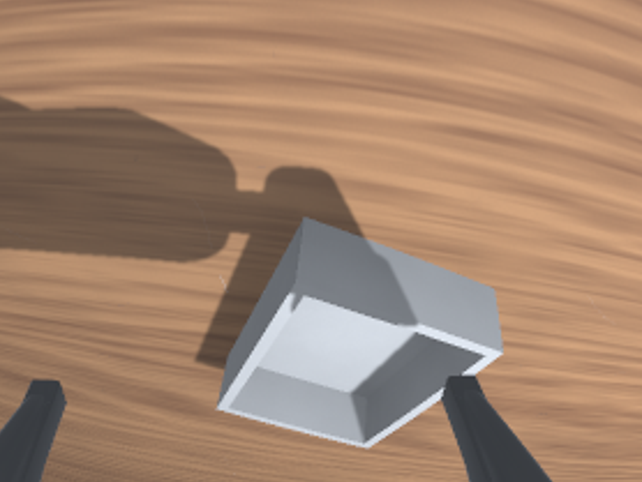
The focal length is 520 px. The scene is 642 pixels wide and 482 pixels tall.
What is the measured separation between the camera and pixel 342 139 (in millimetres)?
141

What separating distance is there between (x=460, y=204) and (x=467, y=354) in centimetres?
5.4

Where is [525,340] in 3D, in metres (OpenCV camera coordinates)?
(0.085, 0.038, 0.201)

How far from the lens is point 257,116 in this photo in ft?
0.451

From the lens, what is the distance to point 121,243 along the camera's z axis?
17.8 cm

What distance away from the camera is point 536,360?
21.1cm

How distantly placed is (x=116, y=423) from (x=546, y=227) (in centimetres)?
28.3

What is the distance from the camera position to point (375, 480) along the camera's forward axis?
1.105ft

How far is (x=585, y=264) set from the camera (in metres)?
0.166

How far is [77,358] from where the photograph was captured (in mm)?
246

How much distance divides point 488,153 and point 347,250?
0.171 ft

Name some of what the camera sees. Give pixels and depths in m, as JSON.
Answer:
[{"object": "tray", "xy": [349, 351], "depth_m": 0.211}]

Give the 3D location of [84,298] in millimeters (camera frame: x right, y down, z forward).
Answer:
(-101, 23, 205)

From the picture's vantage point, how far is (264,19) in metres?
0.117
